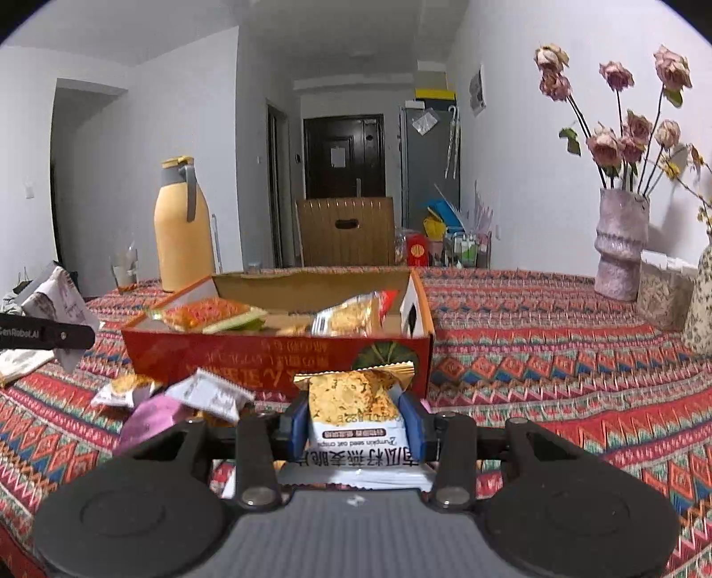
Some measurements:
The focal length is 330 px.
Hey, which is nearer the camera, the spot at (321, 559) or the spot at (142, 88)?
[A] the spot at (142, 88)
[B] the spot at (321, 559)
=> [B] the spot at (321, 559)
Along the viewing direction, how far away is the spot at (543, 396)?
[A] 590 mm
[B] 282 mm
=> [B] 282 mm
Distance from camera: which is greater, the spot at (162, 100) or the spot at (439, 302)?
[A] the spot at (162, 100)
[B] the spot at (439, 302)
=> [A] the spot at (162, 100)
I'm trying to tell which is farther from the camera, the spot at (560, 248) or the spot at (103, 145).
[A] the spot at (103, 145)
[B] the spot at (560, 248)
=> [A] the spot at (103, 145)
